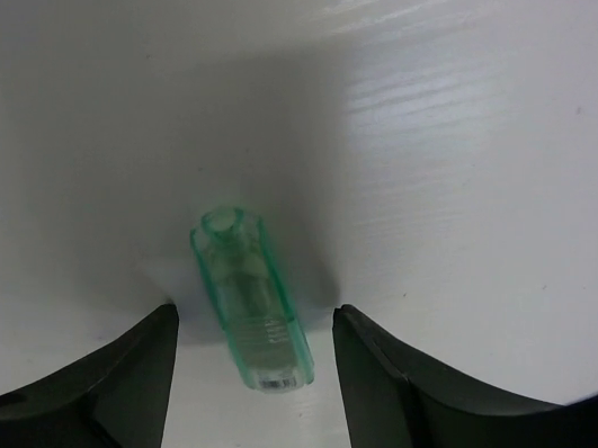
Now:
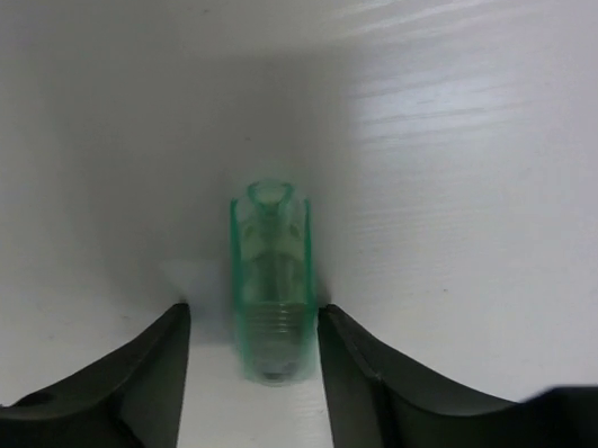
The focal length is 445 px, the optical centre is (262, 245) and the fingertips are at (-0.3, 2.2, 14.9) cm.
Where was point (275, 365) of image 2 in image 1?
[270, 373]
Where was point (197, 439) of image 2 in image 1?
out of view
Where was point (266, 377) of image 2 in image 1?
[262, 385]
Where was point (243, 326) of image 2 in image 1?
[232, 337]
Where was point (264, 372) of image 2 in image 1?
[259, 379]
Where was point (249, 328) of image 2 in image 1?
[236, 340]
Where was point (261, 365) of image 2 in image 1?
[256, 373]
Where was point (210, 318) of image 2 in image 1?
[202, 318]
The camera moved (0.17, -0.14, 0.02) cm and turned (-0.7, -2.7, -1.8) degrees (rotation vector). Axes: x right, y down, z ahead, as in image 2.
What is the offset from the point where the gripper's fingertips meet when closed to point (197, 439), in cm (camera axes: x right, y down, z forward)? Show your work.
In image 1: out of view, so can't triangulate
Estimated depth ≈ 22.0 cm
Right of the camera = (x - centre x) * depth / focal length = (197 - 262) * 22.0 / 445 = -3.2 cm
Down from the camera = (y - centre y) * depth / focal length = (439 - 245) * 22.0 / 445 = 9.6 cm
From the fingertips = (right, down, depth) - fingertips = (-3.2, 9.6, 22.0) - (-0.3, 2.2, 14.9) = (-2.9, 7.4, 7.1) cm
Would closing now pinch that exact spot? no
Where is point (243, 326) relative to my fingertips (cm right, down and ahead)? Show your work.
In image 1: (232, 337)
Lens distortion: small
Corrected for the turn = (232, 337) rotated by (0.7, 2.7, 1.8) degrees = (250, 330)
Parallax in x = 250 - 243 = 7 px, too small to triangulate
Estimated depth ≈ 13.2 cm
Right of the camera = (x - centre x) * depth / focal length = (243 - 262) * 13.2 / 445 = -0.6 cm
Down from the camera = (y - centre y) * depth / focal length = (326 - 245) * 13.2 / 445 = 2.4 cm
From the fingertips = (right, down, depth) - fingertips = (-0.6, 2.4, 13.2) - (-0.3, 2.2, 14.9) = (-0.3, 0.2, -1.7) cm
Would closing now pinch that exact spot? maybe
